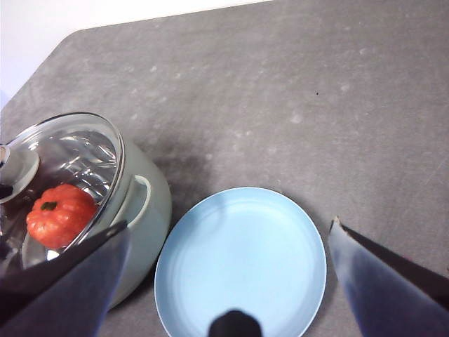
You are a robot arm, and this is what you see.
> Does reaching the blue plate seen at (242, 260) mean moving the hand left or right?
Easy: right.
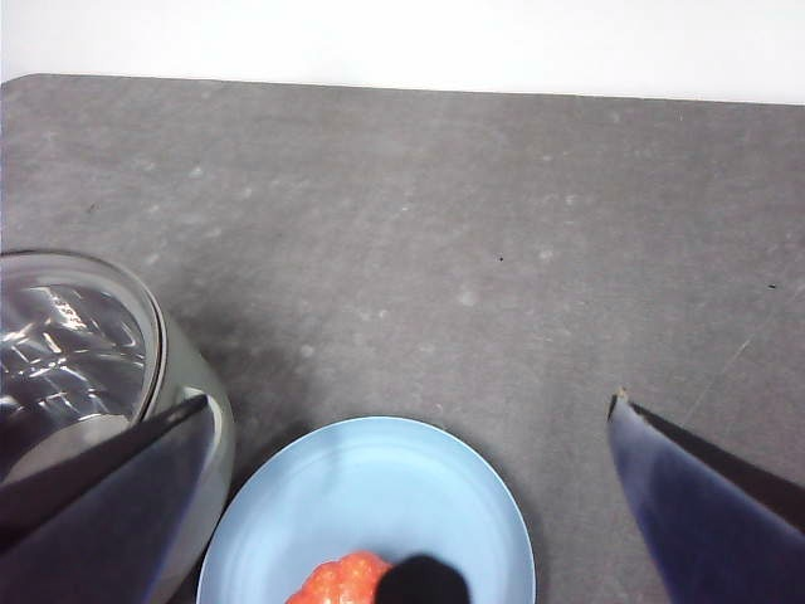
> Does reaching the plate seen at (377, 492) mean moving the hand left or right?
Easy: left.
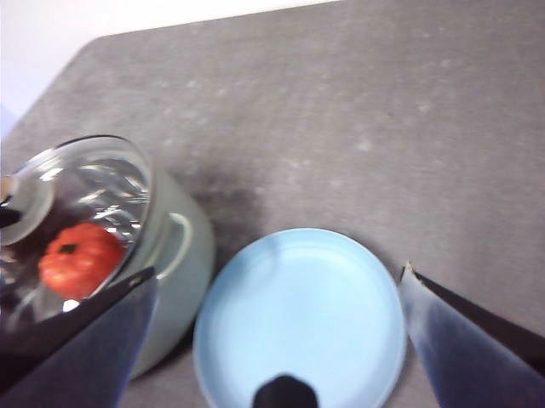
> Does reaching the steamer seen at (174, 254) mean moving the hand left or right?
Easy: left.
